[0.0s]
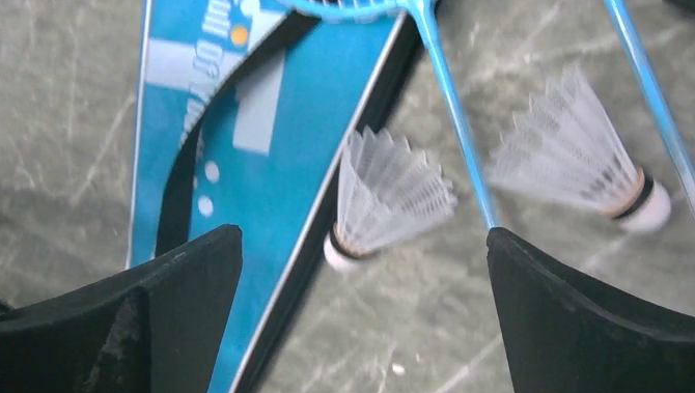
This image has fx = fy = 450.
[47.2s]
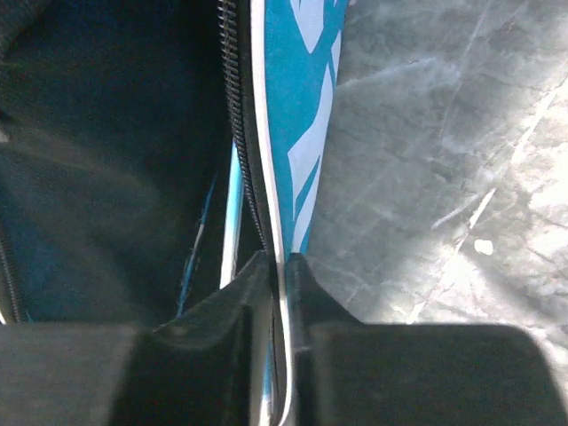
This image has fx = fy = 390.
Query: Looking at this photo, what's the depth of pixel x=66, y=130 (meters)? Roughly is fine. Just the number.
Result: 0.14
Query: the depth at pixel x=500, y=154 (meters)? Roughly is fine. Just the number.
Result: 0.14
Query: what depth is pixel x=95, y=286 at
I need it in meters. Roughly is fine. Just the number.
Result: 0.20
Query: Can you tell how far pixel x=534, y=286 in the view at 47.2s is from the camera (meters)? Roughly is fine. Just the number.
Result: 0.14
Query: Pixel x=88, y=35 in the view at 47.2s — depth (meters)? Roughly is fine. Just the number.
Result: 0.13
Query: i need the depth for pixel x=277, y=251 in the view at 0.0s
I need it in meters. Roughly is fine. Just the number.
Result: 0.28
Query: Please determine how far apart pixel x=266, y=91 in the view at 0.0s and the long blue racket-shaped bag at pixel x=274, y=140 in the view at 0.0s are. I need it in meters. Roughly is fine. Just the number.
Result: 0.03
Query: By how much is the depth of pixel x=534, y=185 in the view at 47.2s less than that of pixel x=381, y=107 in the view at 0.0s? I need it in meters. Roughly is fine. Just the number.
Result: 0.11
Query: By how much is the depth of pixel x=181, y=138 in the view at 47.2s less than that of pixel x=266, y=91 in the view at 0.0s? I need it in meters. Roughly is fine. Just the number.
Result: 0.08
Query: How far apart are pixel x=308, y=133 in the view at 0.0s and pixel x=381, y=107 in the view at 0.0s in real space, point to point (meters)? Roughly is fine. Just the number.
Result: 0.05
